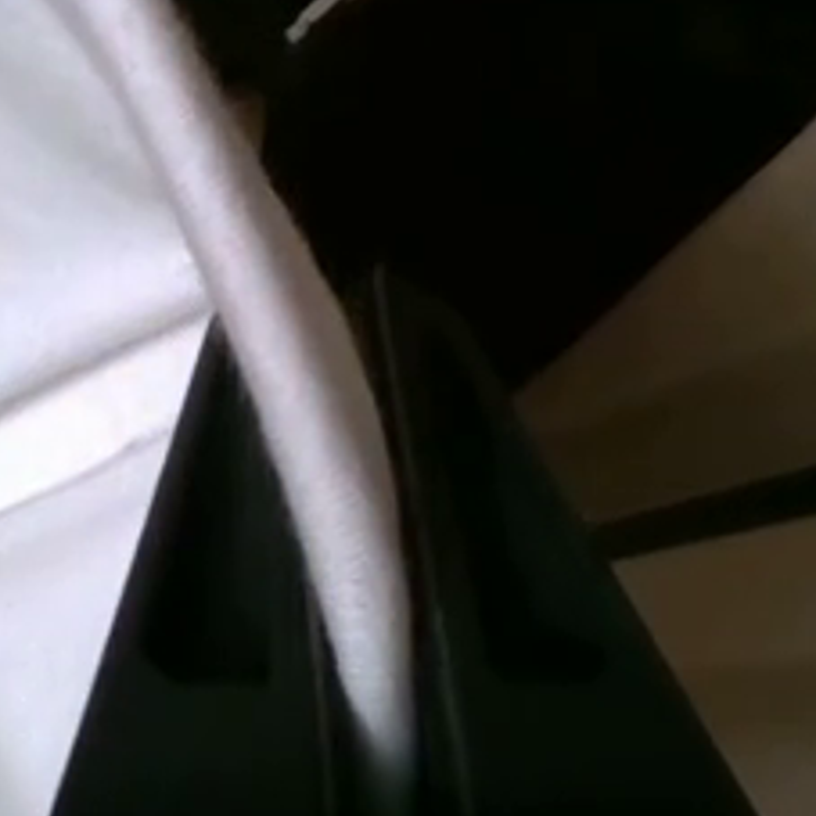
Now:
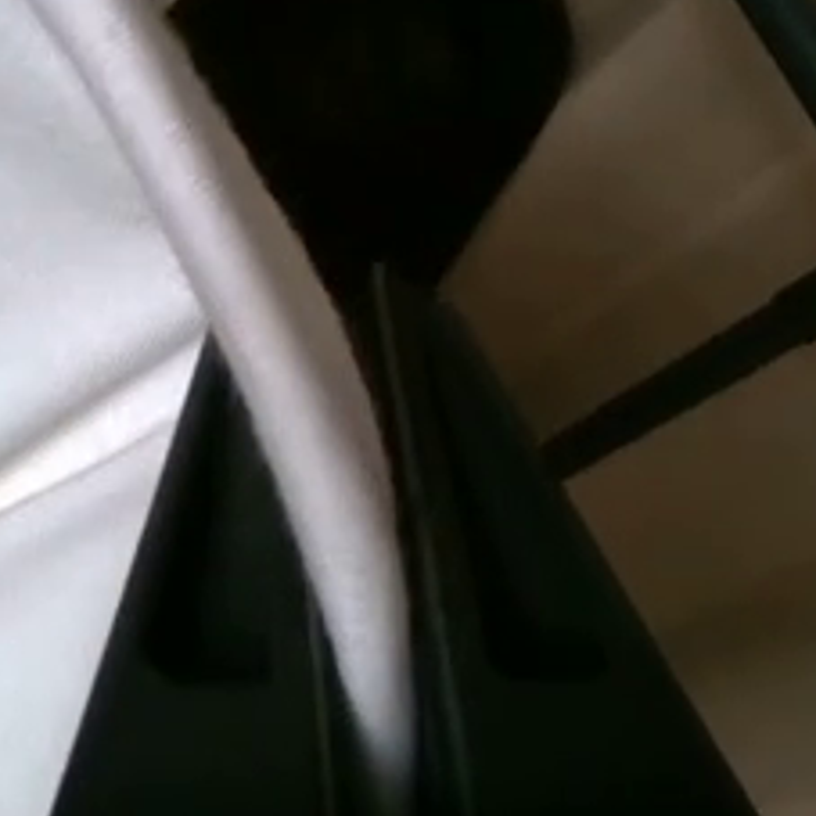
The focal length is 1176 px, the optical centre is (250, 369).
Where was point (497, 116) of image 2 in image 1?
[765, 100]
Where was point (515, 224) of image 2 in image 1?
[751, 216]
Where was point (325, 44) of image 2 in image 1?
out of view
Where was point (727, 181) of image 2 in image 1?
out of view
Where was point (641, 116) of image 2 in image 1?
out of view
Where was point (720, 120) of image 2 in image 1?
out of view
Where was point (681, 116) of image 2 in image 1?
out of view
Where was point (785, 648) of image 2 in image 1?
out of view
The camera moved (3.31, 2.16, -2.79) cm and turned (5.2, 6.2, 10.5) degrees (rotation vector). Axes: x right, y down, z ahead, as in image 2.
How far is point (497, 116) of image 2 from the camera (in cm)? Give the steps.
Same point in image 1: (765, 100)
Lens distortion: small
With the camera's turn undone = (765, 100) rotated by (-5.2, -6.2, -10.5) degrees = (568, 145)
Shift in x = 568 - 497 = 71 px
Pixels from centre = 568 - 250 = 318 px
Depth = (focal length · move right - pixels from centre · move ahead) / shift = (1176 · 3.31 - 318 · (-2.79)) / 71 = (3892.56 - (-887.22)) / 71 = 4779.78 / 71 = 67.3 cm
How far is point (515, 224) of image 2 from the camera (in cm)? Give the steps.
Same point in image 1: (751, 216)
Lens distortion: small
With the camera's turn undone = (751, 216) rotated by (-5.2, -6.2, -10.5) degrees = (578, 254)
Shift in x = 578 - 515 = 63 px
Pixels from centre = 578 - 250 = 328 px
Depth = (focal length · move right - pixels from centre · move ahead) / shift = (1176 · 3.31 - 328 · (-2.79)) / 63 = (3892.56 - (-915.12)) / 63 = 4807.68 / 63 = 76.3 cm
